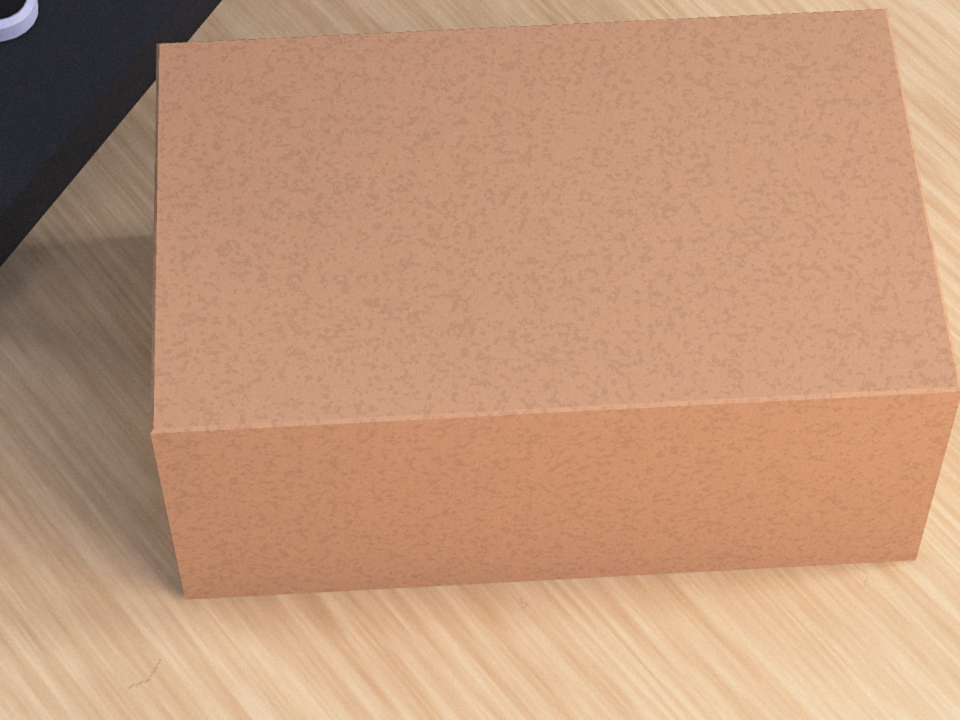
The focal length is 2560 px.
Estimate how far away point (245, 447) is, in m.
0.58
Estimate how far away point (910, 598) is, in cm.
63.5
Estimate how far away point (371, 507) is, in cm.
60.3
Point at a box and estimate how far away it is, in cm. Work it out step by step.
Pixel: (543, 304)
Edges: (152, 322), (940, 284)
Span in the image = √((940 − 152)² + (322 − 284)²) = 789 px
Real span ≈ 18.1 cm
Distance = focal length × real span / span in the image = 2560 × 18.1 / 789 = 58.7 cm
